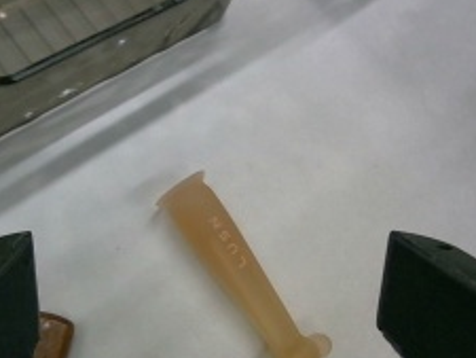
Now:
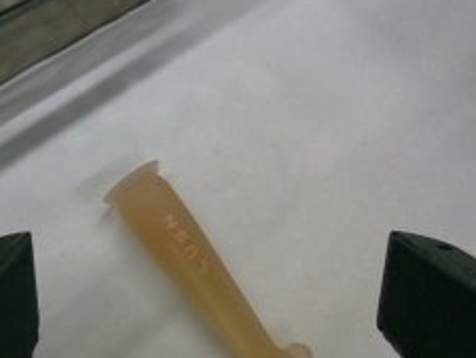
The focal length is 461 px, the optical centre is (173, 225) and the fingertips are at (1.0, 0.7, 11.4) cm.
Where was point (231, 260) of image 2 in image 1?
[263, 259]
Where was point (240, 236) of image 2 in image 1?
[269, 240]
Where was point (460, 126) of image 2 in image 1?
[457, 154]
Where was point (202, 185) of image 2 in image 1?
[237, 195]
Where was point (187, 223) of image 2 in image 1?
[228, 225]
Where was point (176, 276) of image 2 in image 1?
[217, 271]
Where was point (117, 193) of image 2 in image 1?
[168, 198]
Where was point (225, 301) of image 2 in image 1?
[259, 294]
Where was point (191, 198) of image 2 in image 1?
[230, 204]
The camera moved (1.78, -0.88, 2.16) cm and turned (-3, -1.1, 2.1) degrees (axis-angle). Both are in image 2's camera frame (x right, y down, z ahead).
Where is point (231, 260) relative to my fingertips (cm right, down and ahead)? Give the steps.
Same point in image 1: (263, 259)
Lens distortion: small
Corrected for the turn = (263, 259) rotated by (3, 1.1, -2.1) degrees = (273, 231)
Shift in x = 273 - 231 = 42 px
Pixels from centre = 273 - 173 = 100 px
Depth = (focal length * move right - pixels from centre * move ahead) / shift = (461 * 1.78 - 100 * 2.16) / 42 = (820.58 - 216) / 42 = 604.58 / 42 = 14.4 cm
Right of the camera = (x - centre x) * depth / focal length = (231 - 173) * 14.4 / 461 = 1.8 cm
Down from the camera = (y - centre y) * depth / focal length = (260 - 225) * 14.4 / 461 = 1.1 cm
Offset = (right, down, depth) - fingertips = (1.8, 1.1, 14.4) - (1.0, 0.7, 11.4) = (0.8, 0.4, 3.0) cm
Between the fingers? no
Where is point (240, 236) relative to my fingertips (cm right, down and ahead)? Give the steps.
Same point in image 1: (269, 240)
Lens distortion: small
Corrected for the turn = (269, 240) rotated by (3, 1.1, -2.1) degrees = (278, 212)
Shift in x = 278 - 240 = 38 px
Pixels from centre = 278 - 173 = 105 px
Depth = (focal length * move right - pixels from centre * move ahead) / shift = (461 * 1.78 - 105 * 2.16) / 38 = (820.58 - 226.8) / 38 = 593.78 / 38 = 15.6 cm
Right of the camera = (x - centre x) * depth / focal length = (240 - 173) * 15.6 / 461 = 2.3 cm
Down from the camera = (y - centre y) * depth / focal length = (236 - 225) * 15.6 / 461 = 0.4 cm
Offset = (right, down, depth) - fingertips = (2.3, 0.4, 15.6) - (1.0, 0.7, 11.4) = (1.3, -0.3, 4.2) cm
Between the fingers? no
